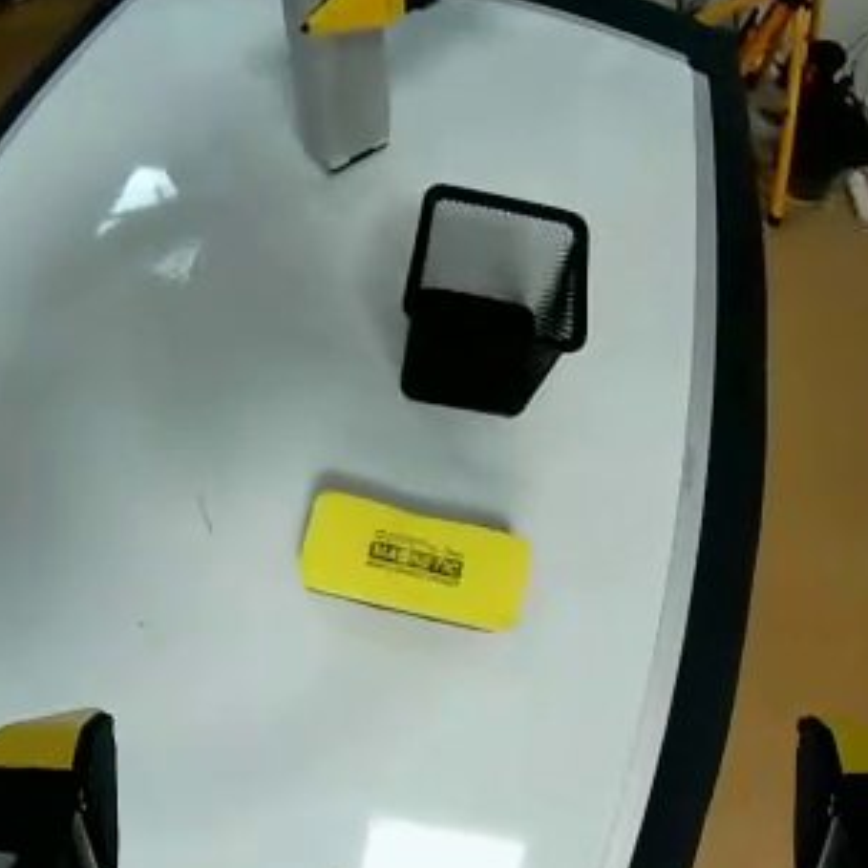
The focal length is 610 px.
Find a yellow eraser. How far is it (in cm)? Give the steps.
Pixel: (368, 551)
Edge pixels: (305, 536), (525, 589)
Size in pixels = √((525 - 305)² + (589 - 536)²) = 226 px
Real size ≈ 11.0 cm
Distance = focal length · real size / size in pixels = 610 · 11.0 / 226 = 29.7 cm
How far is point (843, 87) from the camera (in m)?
1.614
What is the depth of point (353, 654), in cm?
29.7
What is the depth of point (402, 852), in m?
0.271
